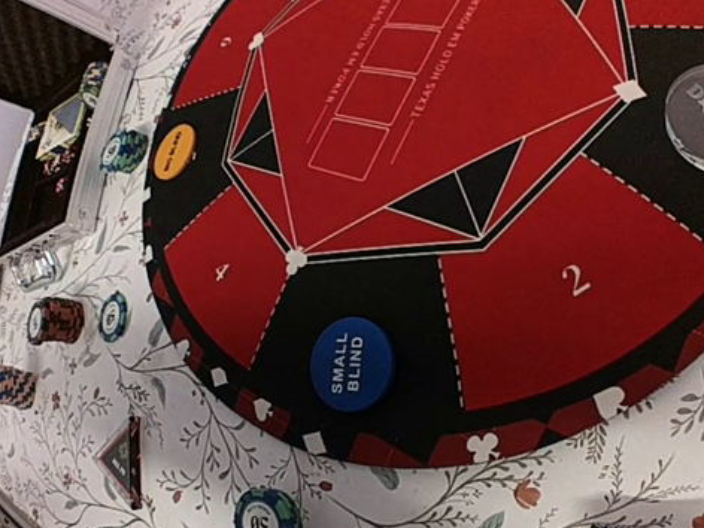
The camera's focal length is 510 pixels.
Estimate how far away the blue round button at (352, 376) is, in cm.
26.1
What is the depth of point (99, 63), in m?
0.406
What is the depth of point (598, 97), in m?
0.228
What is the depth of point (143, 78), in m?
0.422
